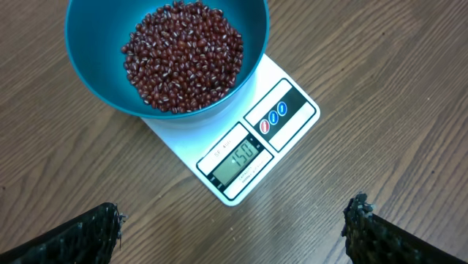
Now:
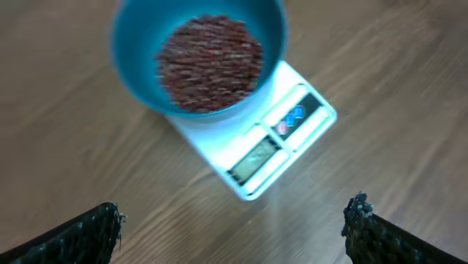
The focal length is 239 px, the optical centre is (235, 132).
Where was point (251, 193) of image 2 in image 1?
[233, 198]
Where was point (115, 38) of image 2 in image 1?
[71, 28]
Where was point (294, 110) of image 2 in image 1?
[277, 107]
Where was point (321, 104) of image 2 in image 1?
[305, 100]
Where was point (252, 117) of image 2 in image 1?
[234, 116]
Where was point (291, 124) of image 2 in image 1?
[274, 122]
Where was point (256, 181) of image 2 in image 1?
[238, 184]
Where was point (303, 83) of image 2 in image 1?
[287, 77]
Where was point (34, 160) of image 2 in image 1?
out of view
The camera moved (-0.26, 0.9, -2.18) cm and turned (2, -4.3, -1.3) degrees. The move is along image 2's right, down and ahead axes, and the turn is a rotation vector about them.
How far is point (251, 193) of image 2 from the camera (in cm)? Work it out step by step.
Match in image 1: (233, 198)
Lens distortion: small
Without the rotation = (233, 198) rotated by (-2, 4.3, 1.3) degrees = (249, 207)
Shift in y = 207 - 193 = 14 px
Pixels from centre = 207 - 132 = 75 px
Depth = (focal length * move down - pixels from centre * move ahead) / shift = (239 * 0.9 - 75 * (-2.18)) / 14 = (215.1 - (-163.5)) / 14 = 378.6 / 14 = 27.0 cm
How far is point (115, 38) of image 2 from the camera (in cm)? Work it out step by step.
Match in image 1: (71, 28)
Lens distortion: small
Without the rotation = (71, 28) rotated by (-2, 4.3, 1.3) degrees = (100, 39)
Shift in x = 100 - 115 = -15 px
Pixels from centre = 100 - 235 = -135 px
Depth = (focal length * move right - pixels from centre * move ahead) / shift = (239 * (-0.26) - (-135) * (-2.18)) / (-15) = (-62.14 - 294.3) / (-15) = -356.44 / (-15) = 23.8 cm
